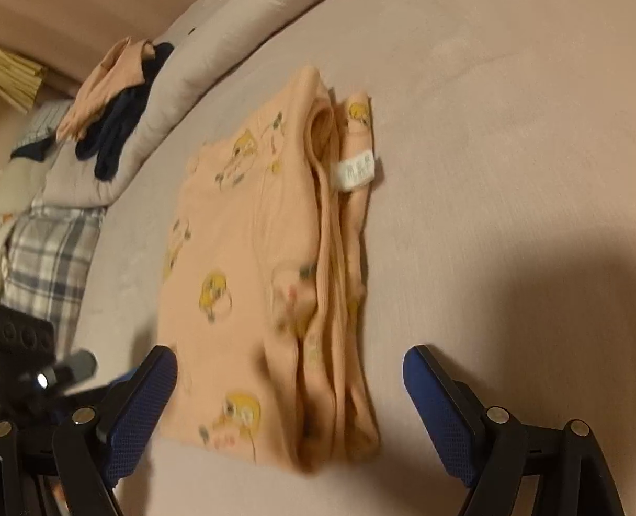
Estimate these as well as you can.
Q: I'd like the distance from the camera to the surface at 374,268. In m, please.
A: 0.140m.
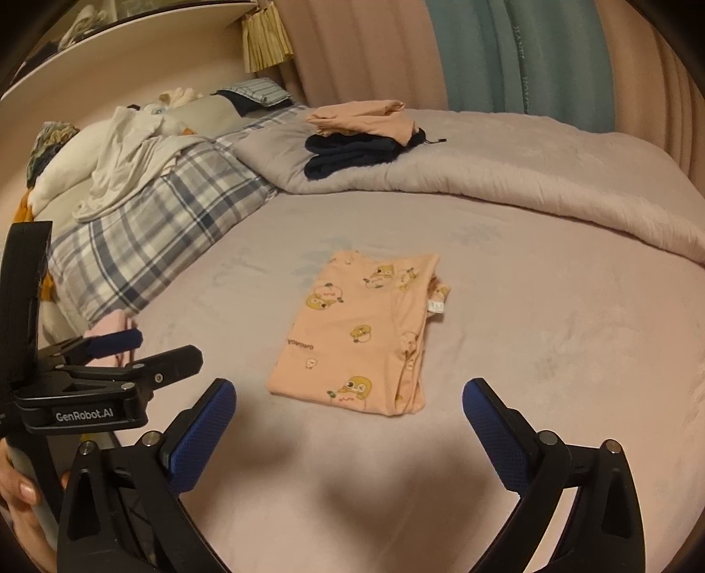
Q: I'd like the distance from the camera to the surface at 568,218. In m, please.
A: 0.394m.
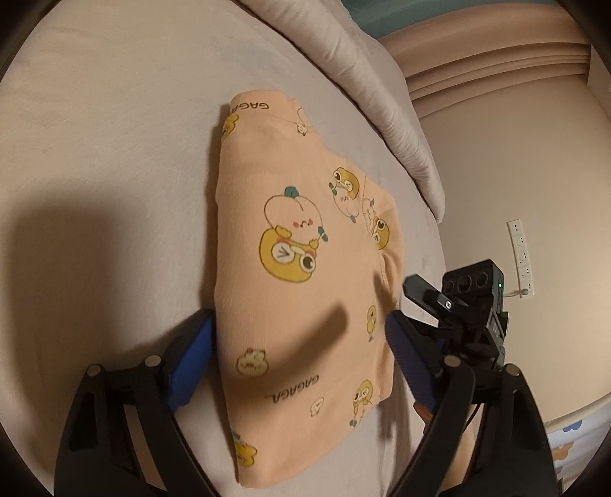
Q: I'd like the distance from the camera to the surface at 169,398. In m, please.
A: 0.055m.
